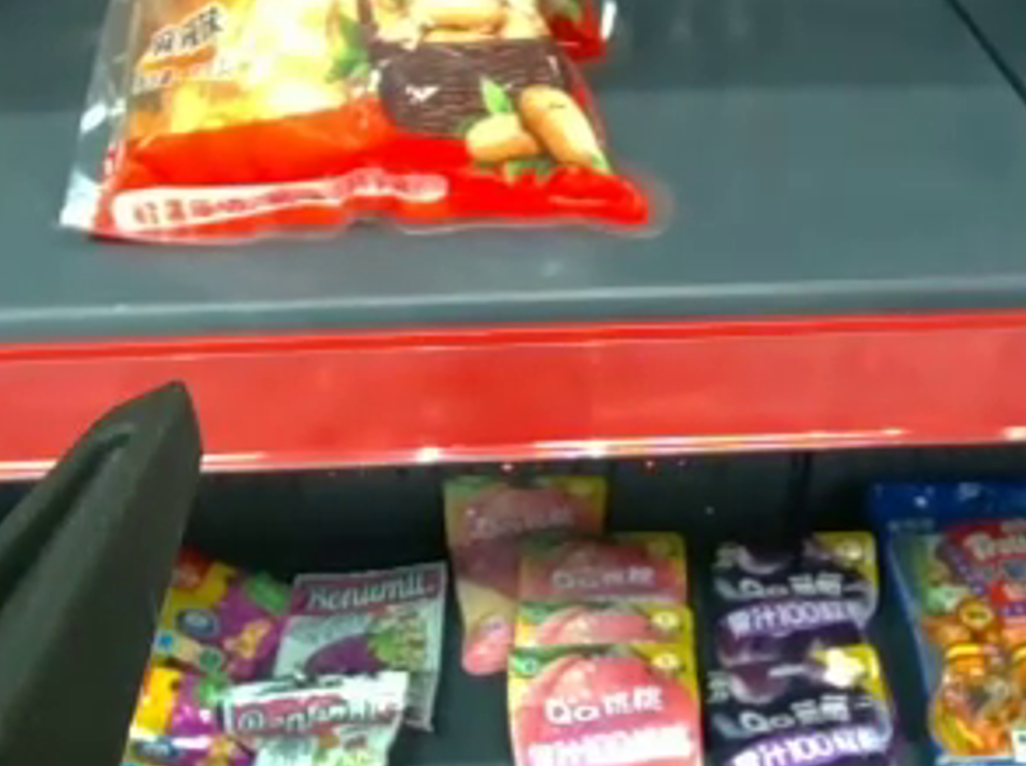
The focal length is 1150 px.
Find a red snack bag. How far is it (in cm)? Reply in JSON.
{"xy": [341, 82], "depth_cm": 35.2}
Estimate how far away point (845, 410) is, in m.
0.35
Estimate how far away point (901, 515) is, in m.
0.79
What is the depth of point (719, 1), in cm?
50.1
